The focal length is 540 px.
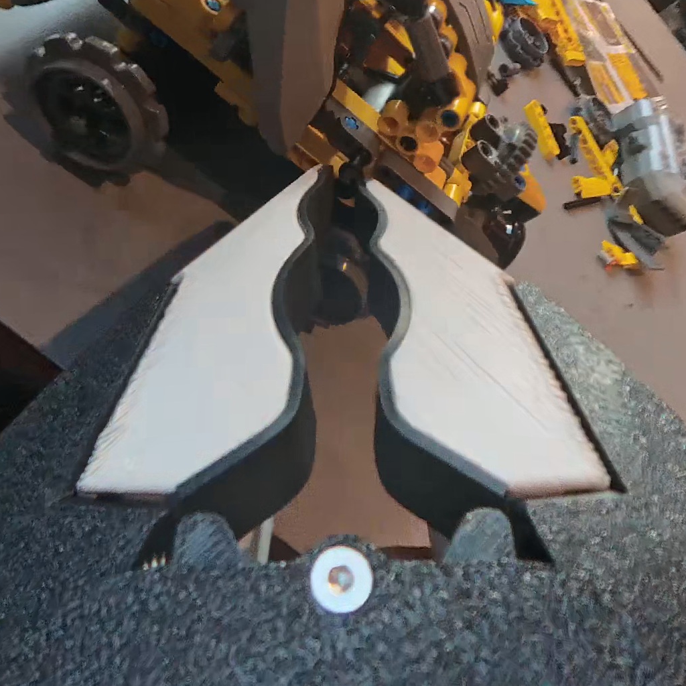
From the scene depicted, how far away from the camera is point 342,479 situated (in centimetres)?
18.1

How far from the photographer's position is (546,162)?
32.1cm

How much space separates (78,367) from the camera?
0.267 ft

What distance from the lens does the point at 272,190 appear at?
191 millimetres

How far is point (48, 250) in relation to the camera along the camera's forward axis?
0.143m

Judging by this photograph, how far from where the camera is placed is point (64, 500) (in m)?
0.067

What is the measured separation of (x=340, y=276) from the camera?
0.529ft

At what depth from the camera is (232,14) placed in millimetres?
123

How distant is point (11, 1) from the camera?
0.128 m
